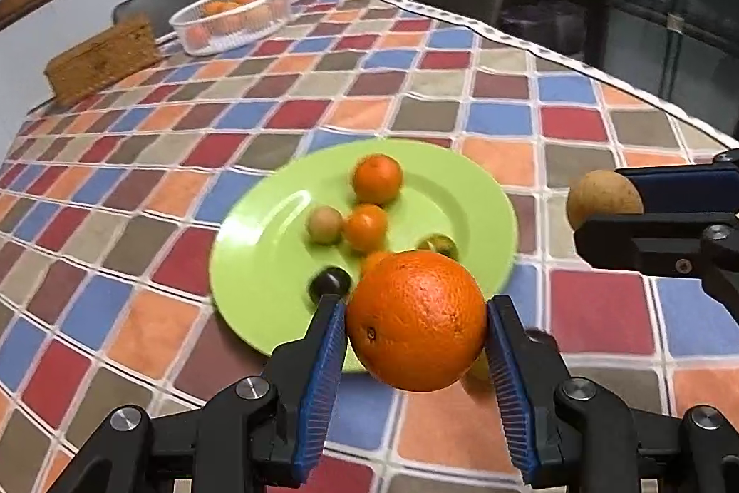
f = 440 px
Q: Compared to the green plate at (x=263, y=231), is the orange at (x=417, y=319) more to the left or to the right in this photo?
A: Right
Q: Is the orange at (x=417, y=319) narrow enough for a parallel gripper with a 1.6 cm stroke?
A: No
